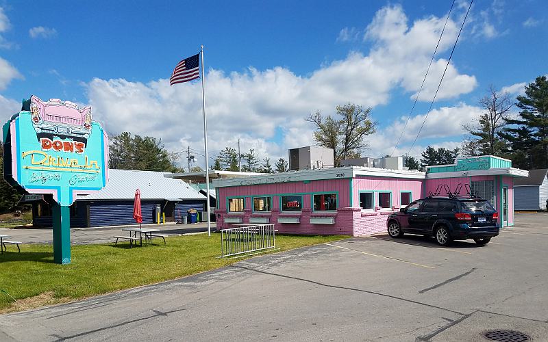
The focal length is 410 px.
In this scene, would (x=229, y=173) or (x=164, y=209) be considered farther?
(x=164, y=209)

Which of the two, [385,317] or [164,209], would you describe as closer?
[385,317]

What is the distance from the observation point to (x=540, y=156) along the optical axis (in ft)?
190

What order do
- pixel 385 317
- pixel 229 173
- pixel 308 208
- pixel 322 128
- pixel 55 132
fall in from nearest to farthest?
pixel 385 317
pixel 55 132
pixel 308 208
pixel 229 173
pixel 322 128

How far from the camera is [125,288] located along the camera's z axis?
31.0 ft

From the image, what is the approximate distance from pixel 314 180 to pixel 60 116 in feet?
37.0

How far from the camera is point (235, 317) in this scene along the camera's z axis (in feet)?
21.8

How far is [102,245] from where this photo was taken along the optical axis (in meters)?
18.6

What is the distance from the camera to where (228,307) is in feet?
23.9

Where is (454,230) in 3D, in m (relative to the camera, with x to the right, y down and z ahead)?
(6.25, 2.05, 14.04)

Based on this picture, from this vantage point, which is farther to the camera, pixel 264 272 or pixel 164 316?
pixel 264 272

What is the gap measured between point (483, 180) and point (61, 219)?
1972 cm

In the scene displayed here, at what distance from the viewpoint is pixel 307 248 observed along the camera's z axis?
14.6 meters

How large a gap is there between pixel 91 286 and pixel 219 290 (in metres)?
3.23

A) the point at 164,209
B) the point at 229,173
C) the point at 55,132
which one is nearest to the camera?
the point at 55,132

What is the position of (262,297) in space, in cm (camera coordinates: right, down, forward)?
(-22, 247, 789)

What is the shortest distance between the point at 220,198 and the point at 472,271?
17.1 metres

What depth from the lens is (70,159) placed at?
503 inches

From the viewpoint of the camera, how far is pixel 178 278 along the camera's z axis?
10273mm

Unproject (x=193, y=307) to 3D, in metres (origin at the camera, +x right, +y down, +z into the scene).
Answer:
(-1.47, 2.49, 7.38)

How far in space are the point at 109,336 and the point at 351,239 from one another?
12407mm

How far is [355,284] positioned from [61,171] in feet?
31.0

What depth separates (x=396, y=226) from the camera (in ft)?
55.5
